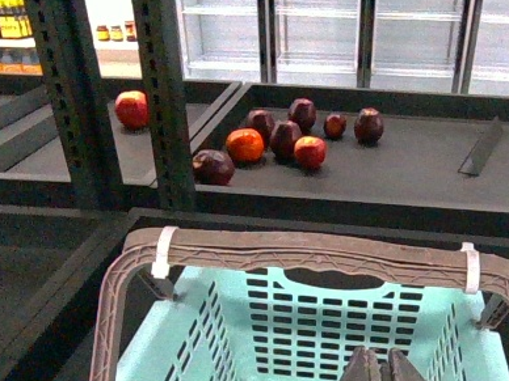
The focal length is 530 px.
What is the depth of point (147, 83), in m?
0.760
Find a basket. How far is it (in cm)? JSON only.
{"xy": [231, 367], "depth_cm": 59.4}
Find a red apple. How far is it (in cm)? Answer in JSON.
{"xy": [310, 148], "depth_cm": 118.6}
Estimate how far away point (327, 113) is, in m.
1.559
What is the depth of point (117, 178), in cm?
92.2
